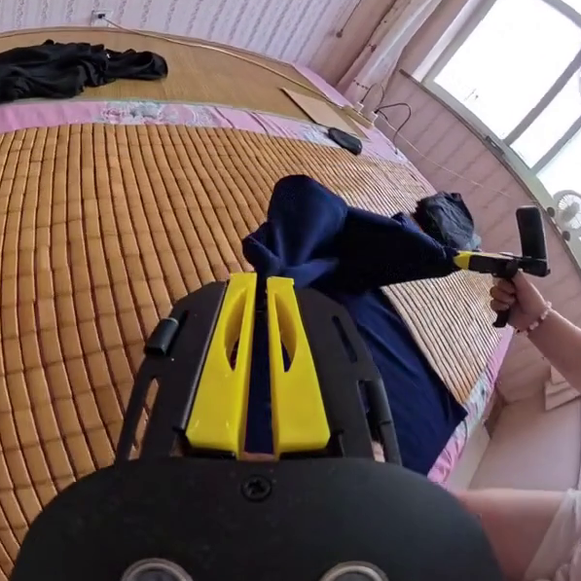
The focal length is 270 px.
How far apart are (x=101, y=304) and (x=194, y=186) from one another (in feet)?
0.96

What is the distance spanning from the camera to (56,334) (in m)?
0.24

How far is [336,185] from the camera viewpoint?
2.464 feet

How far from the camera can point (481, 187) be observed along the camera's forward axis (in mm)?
1510

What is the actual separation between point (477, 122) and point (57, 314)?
7.837 feet

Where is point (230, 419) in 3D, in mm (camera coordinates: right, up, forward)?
(-15, -34, 66)

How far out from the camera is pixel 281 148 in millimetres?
717

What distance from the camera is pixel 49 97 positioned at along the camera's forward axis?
1.284 ft

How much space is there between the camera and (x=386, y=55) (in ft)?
4.84

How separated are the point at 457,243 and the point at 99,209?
1.04 m

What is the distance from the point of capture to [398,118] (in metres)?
1.77

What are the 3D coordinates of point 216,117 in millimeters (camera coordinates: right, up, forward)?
(-202, 488, 658)

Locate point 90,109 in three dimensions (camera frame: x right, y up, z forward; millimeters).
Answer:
(-470, 426, 446)

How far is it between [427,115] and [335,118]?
3.332 ft

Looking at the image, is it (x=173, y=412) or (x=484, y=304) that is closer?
(x=173, y=412)

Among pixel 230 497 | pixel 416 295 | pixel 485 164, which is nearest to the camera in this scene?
pixel 230 497

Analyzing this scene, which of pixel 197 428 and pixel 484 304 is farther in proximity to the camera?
pixel 484 304

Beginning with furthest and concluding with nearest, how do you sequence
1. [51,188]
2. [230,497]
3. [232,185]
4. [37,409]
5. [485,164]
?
[485,164], [232,185], [51,188], [37,409], [230,497]

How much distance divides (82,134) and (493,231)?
2117mm

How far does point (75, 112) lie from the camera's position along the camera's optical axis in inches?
16.45

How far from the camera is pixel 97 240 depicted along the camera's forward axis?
32.3 cm

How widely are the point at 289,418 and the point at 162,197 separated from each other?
1.529ft

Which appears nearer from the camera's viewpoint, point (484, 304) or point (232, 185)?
point (232, 185)
